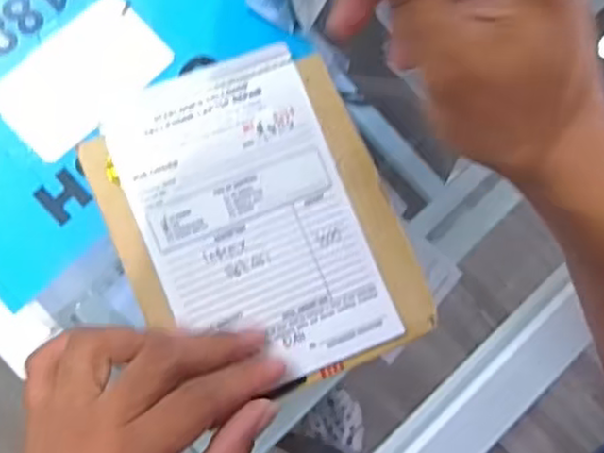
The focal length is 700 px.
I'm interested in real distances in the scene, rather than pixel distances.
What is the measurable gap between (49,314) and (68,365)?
48mm

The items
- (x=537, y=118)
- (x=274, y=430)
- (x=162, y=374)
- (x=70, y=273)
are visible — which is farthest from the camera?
(x=274, y=430)

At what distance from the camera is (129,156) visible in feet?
1.153

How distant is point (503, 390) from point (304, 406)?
0.269 metres

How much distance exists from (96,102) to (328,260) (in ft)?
0.474

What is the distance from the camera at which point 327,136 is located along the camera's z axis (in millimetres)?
369

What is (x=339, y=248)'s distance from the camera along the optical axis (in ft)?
1.197

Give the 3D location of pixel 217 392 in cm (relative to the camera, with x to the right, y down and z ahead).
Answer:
(-3.8, 7.4, 31.2)

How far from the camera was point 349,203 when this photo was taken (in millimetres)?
368

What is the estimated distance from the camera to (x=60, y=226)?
351mm

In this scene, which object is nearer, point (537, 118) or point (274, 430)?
point (537, 118)

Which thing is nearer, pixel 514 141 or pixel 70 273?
pixel 514 141

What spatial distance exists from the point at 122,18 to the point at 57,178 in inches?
3.64

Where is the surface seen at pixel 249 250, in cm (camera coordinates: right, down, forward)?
(-2.7, 1.2, 35.7)

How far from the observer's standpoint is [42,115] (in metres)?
0.354

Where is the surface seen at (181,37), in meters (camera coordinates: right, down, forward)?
(-0.064, -0.101, 0.374)

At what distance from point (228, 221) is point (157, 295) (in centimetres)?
5.2

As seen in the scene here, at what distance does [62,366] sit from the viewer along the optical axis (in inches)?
12.09

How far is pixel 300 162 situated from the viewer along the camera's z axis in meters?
0.365

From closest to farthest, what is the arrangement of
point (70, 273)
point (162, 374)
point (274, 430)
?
point (162, 374) → point (70, 273) → point (274, 430)

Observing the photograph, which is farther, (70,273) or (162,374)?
(70,273)

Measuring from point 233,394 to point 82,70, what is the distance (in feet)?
0.602

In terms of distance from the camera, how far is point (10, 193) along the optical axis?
0.347 meters
